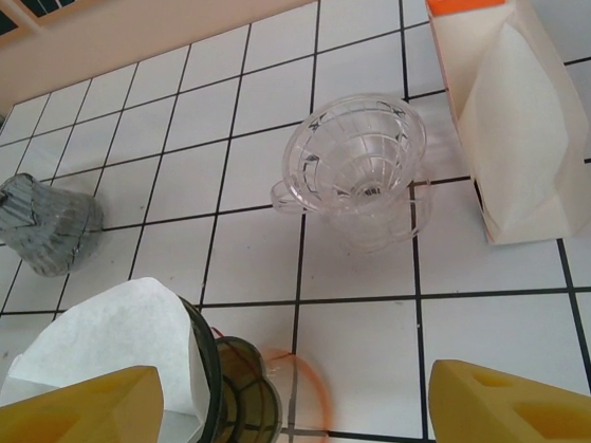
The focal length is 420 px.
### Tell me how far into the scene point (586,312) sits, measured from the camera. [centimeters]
~27.4cm

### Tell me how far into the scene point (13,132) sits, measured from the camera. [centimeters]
~71.2cm

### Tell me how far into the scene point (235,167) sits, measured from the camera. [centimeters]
~46.0cm

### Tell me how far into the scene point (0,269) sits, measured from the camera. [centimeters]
~54.7cm

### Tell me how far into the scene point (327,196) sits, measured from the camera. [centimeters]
~33.2cm

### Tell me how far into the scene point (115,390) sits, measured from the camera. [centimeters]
~7.5cm

